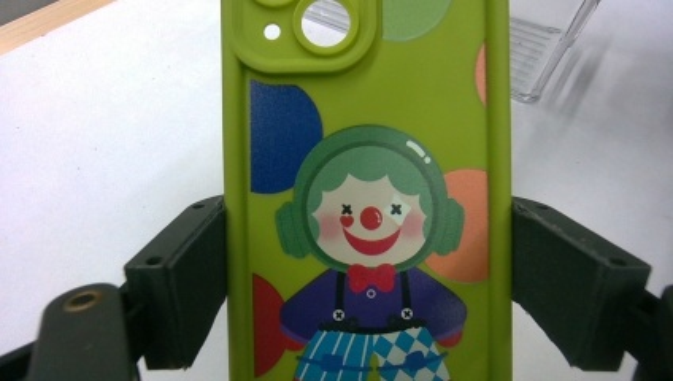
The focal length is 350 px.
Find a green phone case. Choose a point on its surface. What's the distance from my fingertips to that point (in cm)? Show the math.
Where the fingertips would meet: pixel (366, 213), depth ≈ 11.4 cm
Green phone case: pixel (367, 105), depth ≈ 8.1 cm
Ahead = object depth - fingertip depth = 8.1 - 11.4 = -3.3 cm
Right of the fingertips ≈ -0.2 cm
Down from the fingertips ≈ -2.8 cm
Distance = √(ahead² + right² + down²) = √((-3.3)² + (-0.2)² + (-2.8)²) = 4.3 cm
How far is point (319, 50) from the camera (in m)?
0.08
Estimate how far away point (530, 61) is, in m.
0.25
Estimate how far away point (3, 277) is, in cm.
17.4
